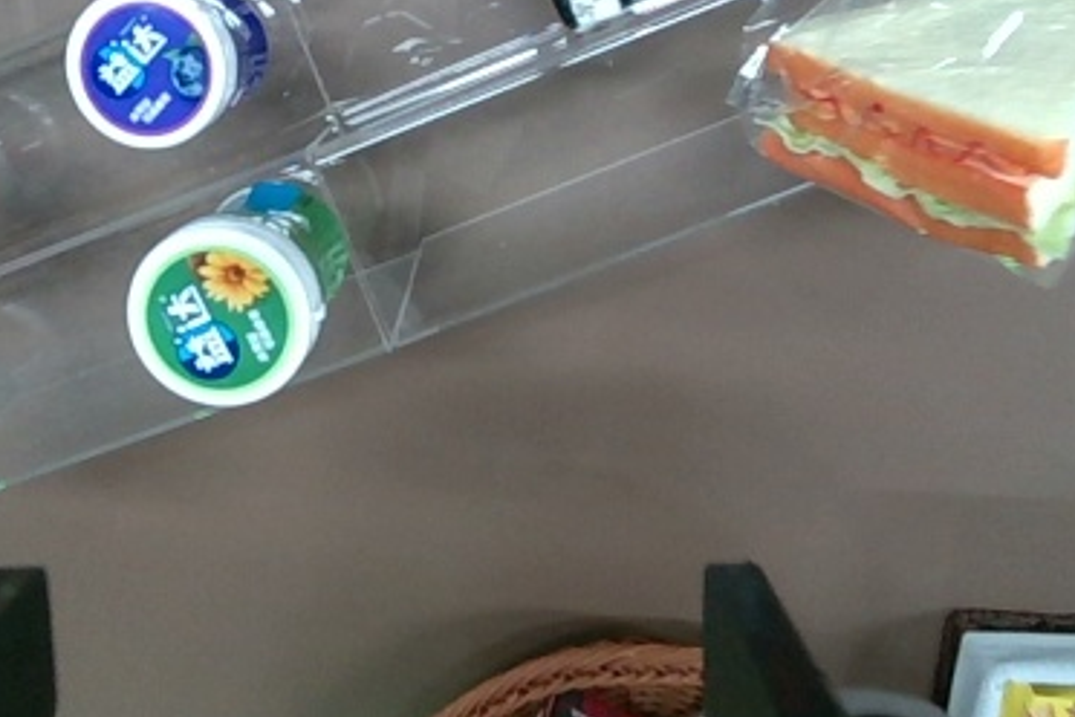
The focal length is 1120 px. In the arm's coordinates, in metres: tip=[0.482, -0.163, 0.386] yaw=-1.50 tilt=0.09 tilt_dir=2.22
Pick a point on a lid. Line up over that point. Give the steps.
Lid: at (151, 65)
Where the gripper would land: (501, 162)
Error right in the image ≈ -0.109 m
Error up in the image ≈ 0.059 m
Image right, in the arm's axes = (cos(yaw), sin(yaw)) = (cos(-1.50), sin(-1.50)) = (0.071, -0.997)
Image up, in the arm's axes = (-sin(yaw), cos(yaw)) = (0.997, 0.071)
Move = error right * image right + error up * image up = -0.109 * (0.071, -0.997) + 0.059 * (0.997, 0.071) = (0.051, 0.113) m
Goal = tip + move = (0.482, -0.163) + (0.051, 0.113) = (0.533, -0.050) m
Length of the move = sqrt(0.051^2 + 0.113^2) = 0.124 m
Lined up before the move (within 0.02 m)? 0.124 >= 0.02, so no
